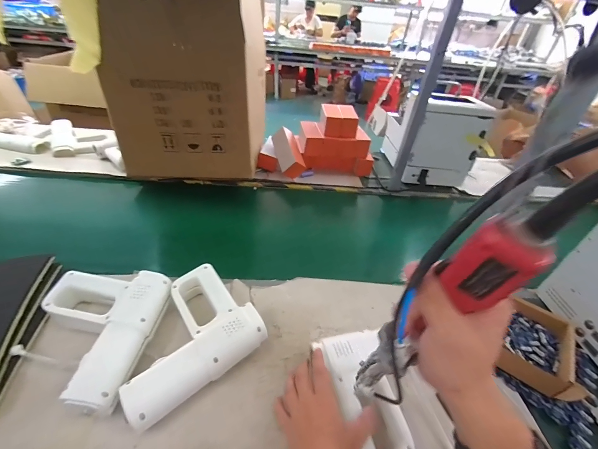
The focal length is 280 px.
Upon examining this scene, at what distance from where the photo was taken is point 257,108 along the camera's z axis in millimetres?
975

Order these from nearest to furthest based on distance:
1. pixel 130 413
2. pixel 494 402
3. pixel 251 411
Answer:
pixel 494 402, pixel 130 413, pixel 251 411

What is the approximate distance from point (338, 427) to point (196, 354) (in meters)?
0.217

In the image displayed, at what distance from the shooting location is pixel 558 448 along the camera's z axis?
421mm

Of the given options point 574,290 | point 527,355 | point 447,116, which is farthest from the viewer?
point 447,116

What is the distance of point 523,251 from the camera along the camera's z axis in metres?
0.168

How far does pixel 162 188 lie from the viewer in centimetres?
93.1

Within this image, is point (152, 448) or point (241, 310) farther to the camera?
point (241, 310)

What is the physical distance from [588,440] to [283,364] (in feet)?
1.515

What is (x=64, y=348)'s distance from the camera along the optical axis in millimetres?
477

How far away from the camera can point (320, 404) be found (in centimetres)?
35.4

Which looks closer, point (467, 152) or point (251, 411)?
point (251, 411)

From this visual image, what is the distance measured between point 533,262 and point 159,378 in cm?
44.1

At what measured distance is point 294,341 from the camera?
1.661ft

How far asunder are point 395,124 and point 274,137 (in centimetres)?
47.2

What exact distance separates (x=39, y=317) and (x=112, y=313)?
0.458ft

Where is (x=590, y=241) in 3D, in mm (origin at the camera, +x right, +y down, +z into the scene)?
(539, 32, 526)

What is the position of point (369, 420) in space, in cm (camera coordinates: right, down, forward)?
(9.3, 26.0, 37.7)

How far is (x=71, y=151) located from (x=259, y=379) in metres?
1.025

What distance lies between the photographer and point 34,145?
3.262 feet

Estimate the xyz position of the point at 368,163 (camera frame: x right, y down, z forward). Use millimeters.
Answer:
(249, -219, 1019)

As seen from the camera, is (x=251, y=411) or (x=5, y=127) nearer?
(x=251, y=411)

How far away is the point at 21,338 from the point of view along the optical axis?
448 millimetres
